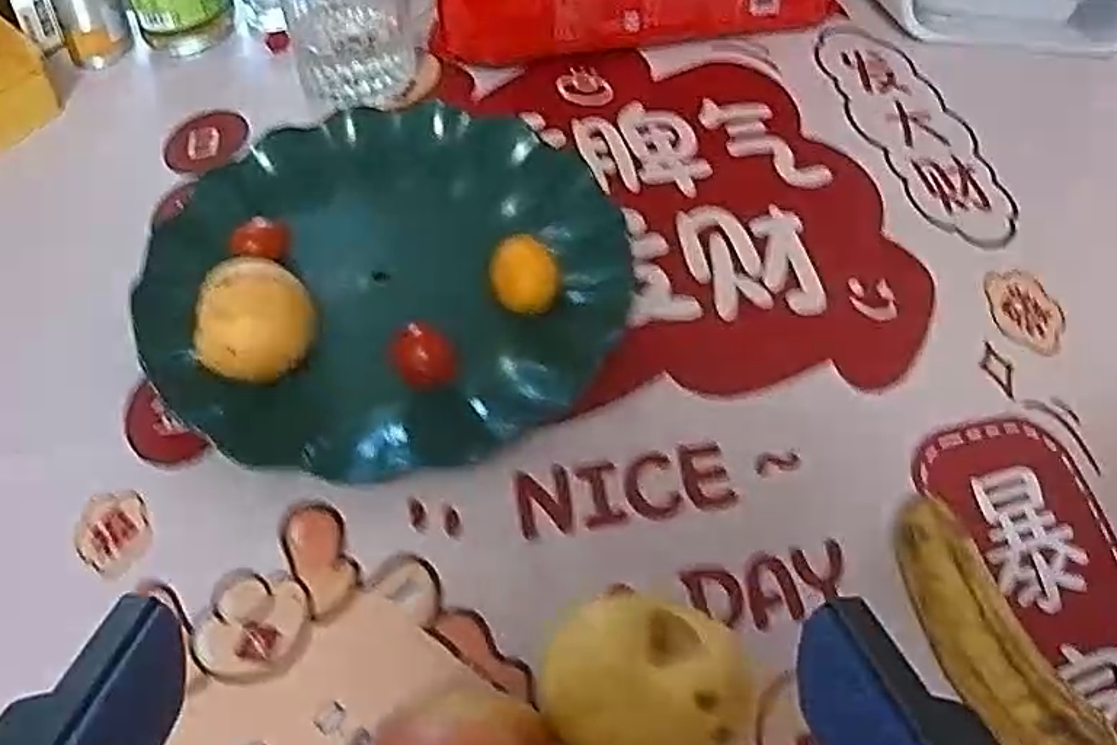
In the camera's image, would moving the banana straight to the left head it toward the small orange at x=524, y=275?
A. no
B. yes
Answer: B
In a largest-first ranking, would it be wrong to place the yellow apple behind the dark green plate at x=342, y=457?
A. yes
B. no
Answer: B
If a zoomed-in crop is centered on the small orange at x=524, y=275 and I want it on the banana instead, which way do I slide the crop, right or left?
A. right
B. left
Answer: A
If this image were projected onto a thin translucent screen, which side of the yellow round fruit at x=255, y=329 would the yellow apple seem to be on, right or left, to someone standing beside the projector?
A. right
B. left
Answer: A
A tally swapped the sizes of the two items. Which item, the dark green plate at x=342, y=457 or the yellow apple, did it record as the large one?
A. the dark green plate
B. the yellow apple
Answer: B
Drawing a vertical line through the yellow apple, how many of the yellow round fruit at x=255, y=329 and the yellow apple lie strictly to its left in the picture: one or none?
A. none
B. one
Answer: B
